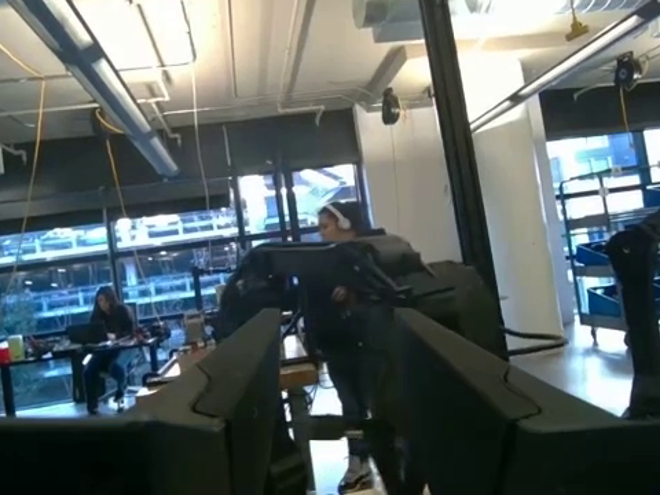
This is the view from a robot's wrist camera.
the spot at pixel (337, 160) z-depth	15.0 feet.
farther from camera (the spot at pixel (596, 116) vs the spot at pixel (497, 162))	The spot at pixel (596, 116).
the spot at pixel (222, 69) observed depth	11.9 feet.
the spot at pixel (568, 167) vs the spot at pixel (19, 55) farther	The spot at pixel (568, 167).
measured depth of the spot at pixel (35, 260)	13.5 feet.
